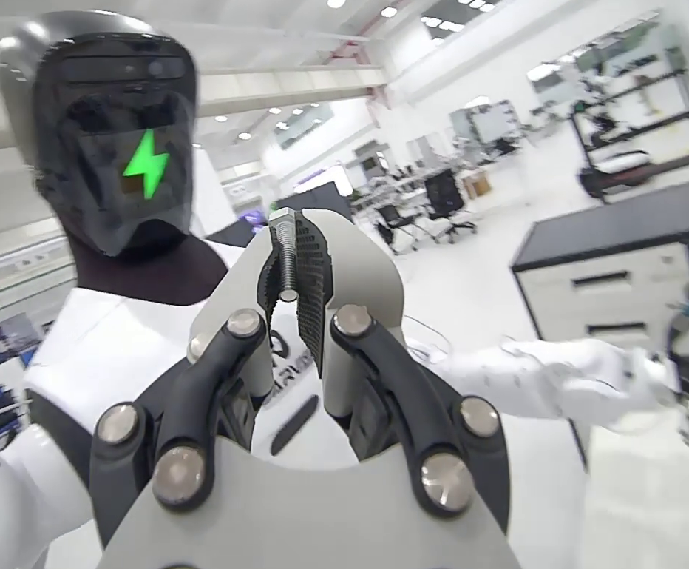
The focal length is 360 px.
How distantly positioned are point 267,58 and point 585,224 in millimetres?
6738

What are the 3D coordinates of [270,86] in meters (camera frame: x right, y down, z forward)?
(-1.419, -3.619, 6.001)

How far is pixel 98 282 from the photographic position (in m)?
0.33

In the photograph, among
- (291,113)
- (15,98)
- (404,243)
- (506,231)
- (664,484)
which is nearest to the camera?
(15,98)

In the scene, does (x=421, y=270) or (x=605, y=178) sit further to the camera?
(x=421, y=270)

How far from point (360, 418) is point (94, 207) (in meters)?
0.33

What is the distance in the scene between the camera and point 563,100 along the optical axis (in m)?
5.38

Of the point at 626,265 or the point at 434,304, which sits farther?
the point at 434,304

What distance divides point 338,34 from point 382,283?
27.056 feet

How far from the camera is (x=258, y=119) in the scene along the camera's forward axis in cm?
653.7

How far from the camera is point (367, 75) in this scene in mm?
7434

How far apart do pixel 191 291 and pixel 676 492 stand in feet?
2.39

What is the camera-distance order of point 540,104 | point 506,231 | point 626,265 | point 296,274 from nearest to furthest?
1. point 296,274
2. point 626,265
3. point 506,231
4. point 540,104

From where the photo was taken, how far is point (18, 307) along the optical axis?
490.0 cm

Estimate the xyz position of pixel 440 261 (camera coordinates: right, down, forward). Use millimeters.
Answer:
(1031, -255, 4074)

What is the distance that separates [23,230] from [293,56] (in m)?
5.54

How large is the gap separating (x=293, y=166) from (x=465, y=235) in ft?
13.14

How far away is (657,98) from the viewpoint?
4625mm

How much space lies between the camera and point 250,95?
5720mm

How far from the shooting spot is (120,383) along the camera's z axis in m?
0.28

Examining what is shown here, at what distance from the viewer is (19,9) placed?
284.6 centimetres

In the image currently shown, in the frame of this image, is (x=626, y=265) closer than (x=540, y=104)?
Yes

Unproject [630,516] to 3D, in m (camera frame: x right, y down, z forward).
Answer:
(0.414, 0.335, 0.546)
